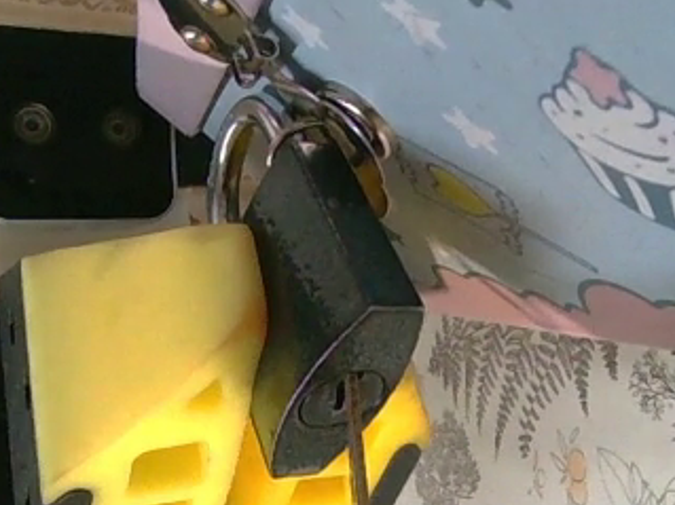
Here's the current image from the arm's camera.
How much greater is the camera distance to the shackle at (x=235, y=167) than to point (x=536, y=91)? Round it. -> Depth difference is 5 centimetres.
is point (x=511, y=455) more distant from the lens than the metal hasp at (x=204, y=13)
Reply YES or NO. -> YES
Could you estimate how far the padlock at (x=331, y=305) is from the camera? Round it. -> About 9 centimetres.
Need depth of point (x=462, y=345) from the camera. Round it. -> About 34 centimetres from the camera.
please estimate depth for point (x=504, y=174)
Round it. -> Roughly 8 centimetres from the viewpoint.
